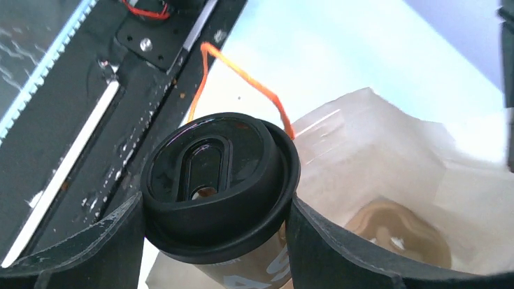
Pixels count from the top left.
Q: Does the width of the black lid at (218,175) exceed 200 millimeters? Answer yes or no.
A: no
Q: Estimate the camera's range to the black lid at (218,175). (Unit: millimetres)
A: Its depth is about 144 millimeters.
